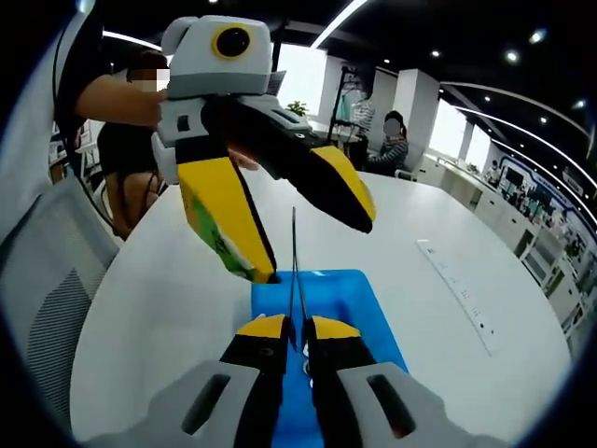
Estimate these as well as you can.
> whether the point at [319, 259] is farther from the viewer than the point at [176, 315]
Yes
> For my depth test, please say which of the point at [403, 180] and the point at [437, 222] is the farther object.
point at [403, 180]
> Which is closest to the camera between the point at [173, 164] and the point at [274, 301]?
point at [173, 164]
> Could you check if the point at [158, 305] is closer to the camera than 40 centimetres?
Yes
